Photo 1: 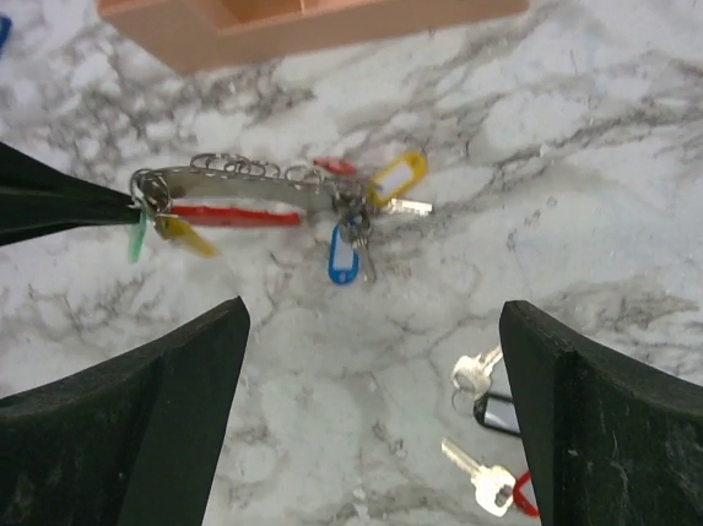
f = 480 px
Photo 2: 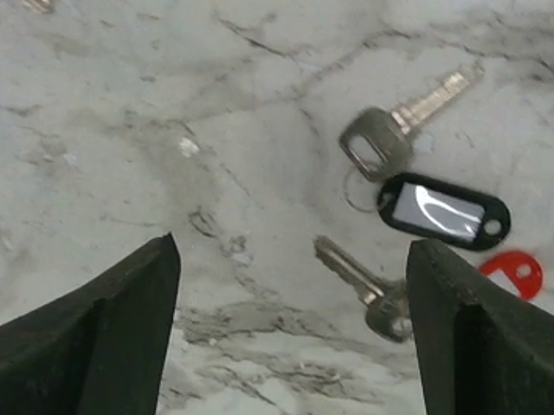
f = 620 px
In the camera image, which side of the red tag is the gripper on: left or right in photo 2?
Left.

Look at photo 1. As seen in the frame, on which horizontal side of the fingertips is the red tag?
Right.

